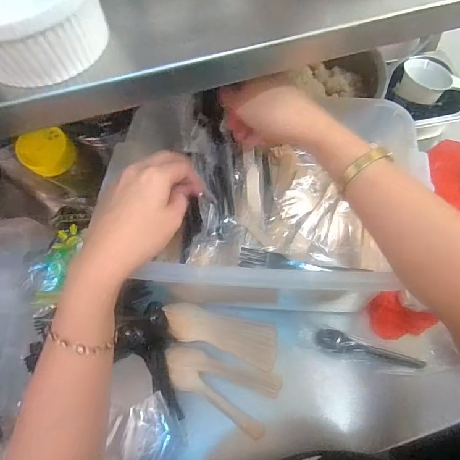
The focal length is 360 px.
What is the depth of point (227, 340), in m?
0.48
